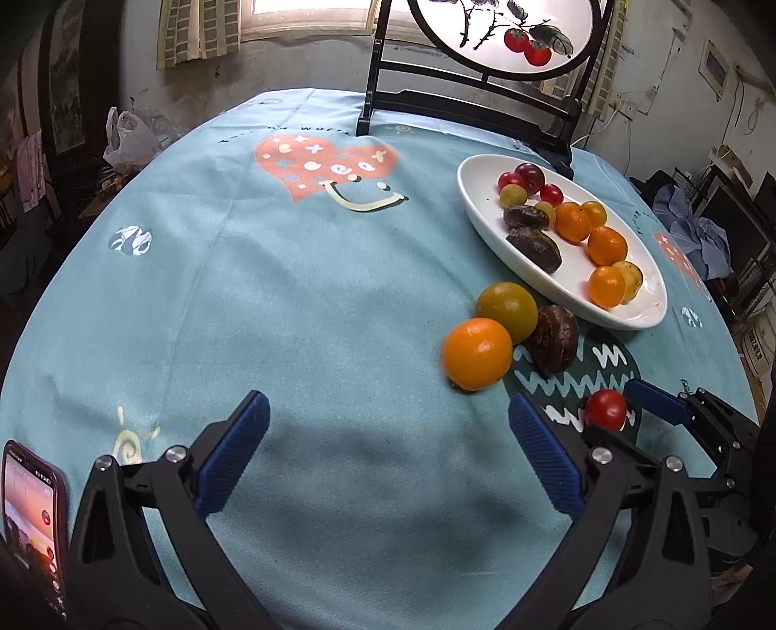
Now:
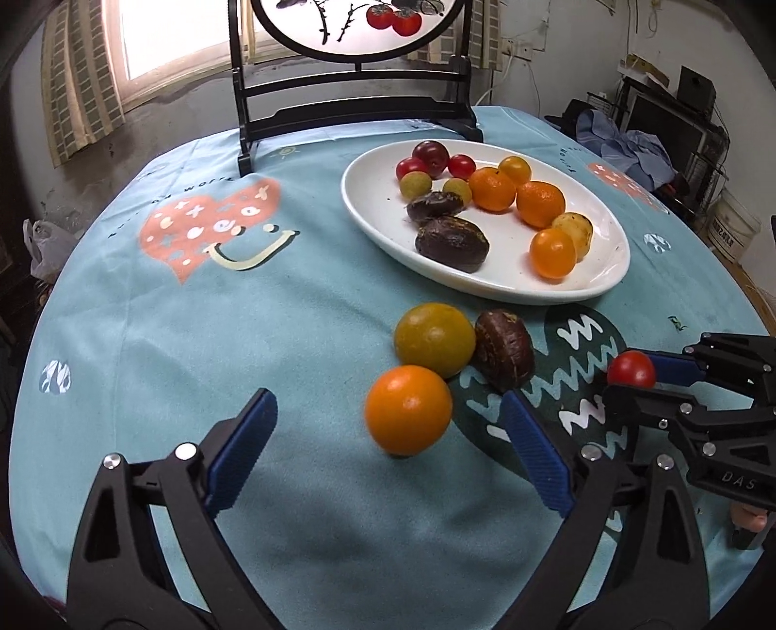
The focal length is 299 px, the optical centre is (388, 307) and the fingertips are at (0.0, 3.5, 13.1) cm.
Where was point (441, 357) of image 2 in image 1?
[512, 324]
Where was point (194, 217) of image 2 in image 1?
[313, 153]
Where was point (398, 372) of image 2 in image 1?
[480, 321]
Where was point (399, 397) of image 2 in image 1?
[476, 339]
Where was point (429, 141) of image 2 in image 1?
[531, 164]
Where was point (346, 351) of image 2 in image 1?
[433, 299]
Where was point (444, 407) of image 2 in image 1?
[506, 360]
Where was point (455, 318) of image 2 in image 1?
[528, 299]
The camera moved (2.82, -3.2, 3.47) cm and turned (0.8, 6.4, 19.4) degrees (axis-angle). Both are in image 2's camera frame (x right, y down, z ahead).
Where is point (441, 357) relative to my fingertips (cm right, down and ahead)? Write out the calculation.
Match in image 1: (512, 324)
Lens distortion: small
Corrected for the turn = (512, 324) rotated by (-0.8, -6.4, -19.4) degrees = (474, 292)
Shift in y = 292 - 357 = -65 px
Pixels from centre = 292 - 307 = -15 px
Depth = (focal length * move down - pixels from centre * move ahead) / shift = (299 * (-3.2) - (-15) * 3.47) / (-65) = (-956.8 - (-52.05)) / (-65) = -904.75 / (-65) = 13.9 cm
Right of the camera = (x - centre x) * depth / focal length = (441 - 388) * 13.9 / 299 = 2.5 cm
Down from the camera = (y - centre y) * depth / focal length = (357 - 307) * 13.9 / 299 = 2.3 cm
From the fingertips = (right, down, depth) - fingertips = (2.5, 2.3, 13.9) - (0.0, 3.5, 13.1) = (2.5, -1.2, 0.8) cm
Would the fingertips close on that exact spot? maybe
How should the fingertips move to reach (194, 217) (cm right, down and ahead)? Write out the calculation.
Match in image 1: (313, 153)
Lens distortion: too large to triangulate
Estimated depth ~ 23.8 cm
Right of the camera ~ -18.9 cm
Down from the camera ~ -8.8 cm
From the fingertips = (right, down, depth) - fingertips = (-18.9, -8.8, 23.8) - (0.0, 3.5, 13.1) = (-18.9, -12.3, 10.7) cm
Would the fingertips close on that exact spot? no
